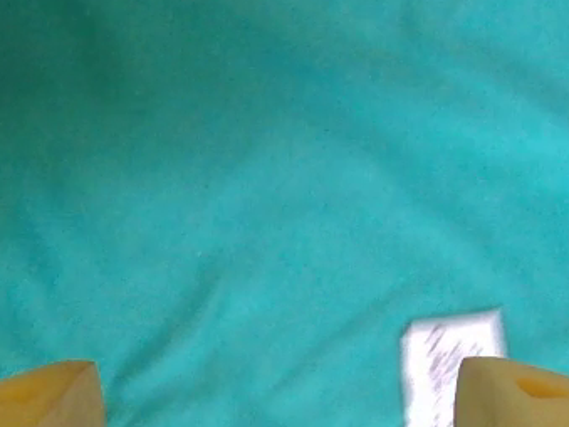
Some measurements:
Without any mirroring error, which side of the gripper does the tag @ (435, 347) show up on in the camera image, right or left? right
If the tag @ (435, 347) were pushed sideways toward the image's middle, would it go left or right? left
